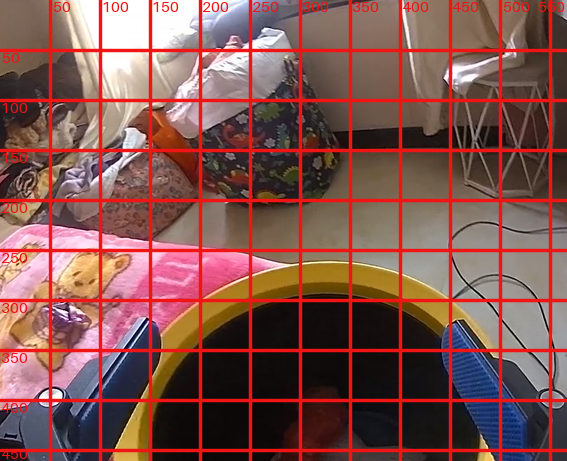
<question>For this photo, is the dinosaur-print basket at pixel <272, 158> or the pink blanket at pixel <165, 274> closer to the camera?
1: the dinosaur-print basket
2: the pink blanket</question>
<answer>2: the pink blanket</answer>
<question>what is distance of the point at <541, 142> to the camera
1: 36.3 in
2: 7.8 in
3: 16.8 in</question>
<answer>1: 36.3 in</answer>
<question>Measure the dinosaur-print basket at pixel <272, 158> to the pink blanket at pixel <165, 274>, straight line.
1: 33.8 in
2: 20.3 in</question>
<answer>1: 33.8 in</answer>
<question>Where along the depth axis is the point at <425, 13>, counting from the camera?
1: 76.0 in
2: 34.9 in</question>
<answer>2: 34.9 in</answer>
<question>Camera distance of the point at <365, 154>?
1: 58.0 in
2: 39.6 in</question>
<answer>1: 58.0 in</answer>
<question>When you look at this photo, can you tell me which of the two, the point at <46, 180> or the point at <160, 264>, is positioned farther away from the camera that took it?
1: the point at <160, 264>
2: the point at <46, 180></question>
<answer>2: the point at <46, 180></answer>
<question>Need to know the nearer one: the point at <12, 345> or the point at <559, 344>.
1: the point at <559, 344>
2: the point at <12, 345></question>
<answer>2: the point at <12, 345></answer>
